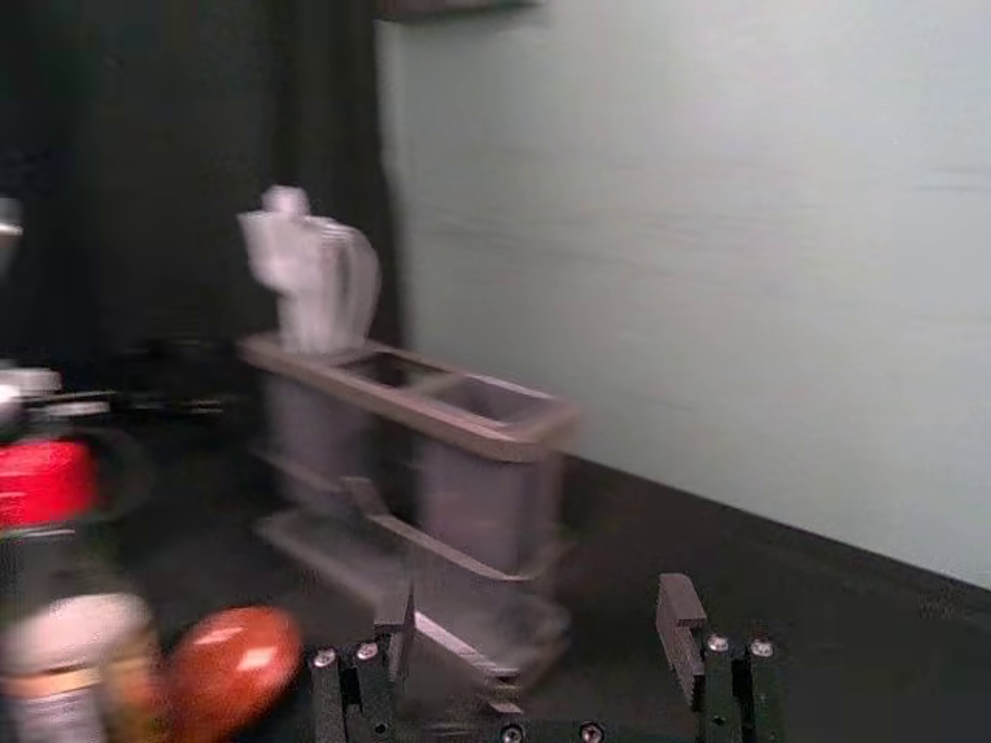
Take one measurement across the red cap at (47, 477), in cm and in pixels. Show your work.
Real span: about 3.1 cm
Edges: (47, 441), (47, 522)
Span in the image = 522 - 441 = 81 px
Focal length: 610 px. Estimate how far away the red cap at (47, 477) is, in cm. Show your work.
Depth = focal length * real span / span in the image = 610 * 3.1 / 81 = 23.3 cm
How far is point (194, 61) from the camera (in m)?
0.82
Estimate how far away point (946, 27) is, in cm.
58.4
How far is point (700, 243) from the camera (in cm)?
77.6
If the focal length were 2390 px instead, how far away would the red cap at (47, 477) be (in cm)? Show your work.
Depth = focal length * real span / span in the image = 2390 * 3.1 / 81 = 91.5 cm
